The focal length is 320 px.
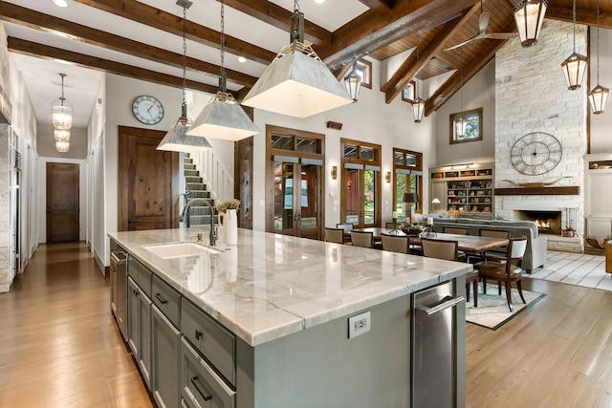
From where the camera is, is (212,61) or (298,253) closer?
(298,253)

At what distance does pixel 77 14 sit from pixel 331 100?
3.76 meters

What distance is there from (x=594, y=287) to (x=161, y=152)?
754 cm

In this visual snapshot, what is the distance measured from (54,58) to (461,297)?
19.9ft

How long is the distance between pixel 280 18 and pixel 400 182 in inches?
282

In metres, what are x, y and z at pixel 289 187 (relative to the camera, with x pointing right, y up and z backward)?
(-0.38, 0.37, -7.18)

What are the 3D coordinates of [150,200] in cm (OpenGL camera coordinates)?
(-287, 7, -582)

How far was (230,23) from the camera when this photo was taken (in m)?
4.30

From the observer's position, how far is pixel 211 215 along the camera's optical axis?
2.73m

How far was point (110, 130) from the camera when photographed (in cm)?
539

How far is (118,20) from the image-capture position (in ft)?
13.1

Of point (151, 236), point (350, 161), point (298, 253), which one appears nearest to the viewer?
point (298, 253)

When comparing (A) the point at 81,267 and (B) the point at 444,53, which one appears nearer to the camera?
(A) the point at 81,267

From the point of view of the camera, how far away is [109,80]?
17.6 feet

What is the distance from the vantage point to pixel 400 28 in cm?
392

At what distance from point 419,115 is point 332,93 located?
5558 mm

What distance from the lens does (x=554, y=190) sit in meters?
8.41

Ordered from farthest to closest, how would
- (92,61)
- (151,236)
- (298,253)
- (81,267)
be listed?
(81,267), (92,61), (151,236), (298,253)

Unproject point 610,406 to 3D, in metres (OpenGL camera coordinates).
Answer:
(2.01, -1.34, -2.09)

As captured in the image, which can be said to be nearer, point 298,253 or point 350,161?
point 298,253

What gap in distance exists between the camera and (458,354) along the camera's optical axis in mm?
1786

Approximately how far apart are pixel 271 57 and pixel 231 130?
2773mm

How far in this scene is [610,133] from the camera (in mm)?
7914
